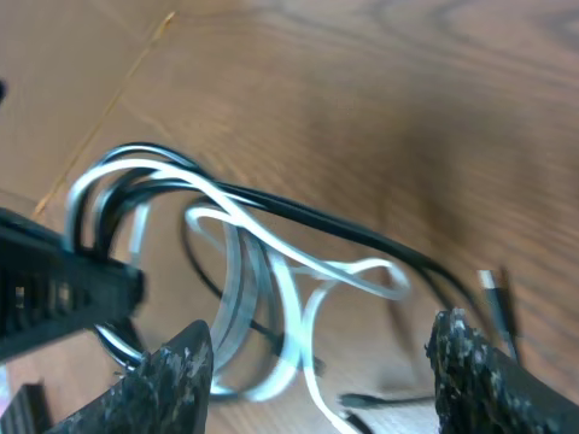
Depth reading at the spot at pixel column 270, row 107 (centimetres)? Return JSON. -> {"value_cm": 48.5}
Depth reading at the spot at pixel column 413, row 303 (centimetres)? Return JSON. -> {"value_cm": 28.8}
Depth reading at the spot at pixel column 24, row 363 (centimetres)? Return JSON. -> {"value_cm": 60.7}
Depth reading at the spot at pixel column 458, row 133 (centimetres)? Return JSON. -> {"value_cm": 31.8}
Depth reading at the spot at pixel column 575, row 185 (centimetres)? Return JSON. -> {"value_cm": 25.0}
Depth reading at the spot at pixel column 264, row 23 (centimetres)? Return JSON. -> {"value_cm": 57.4}
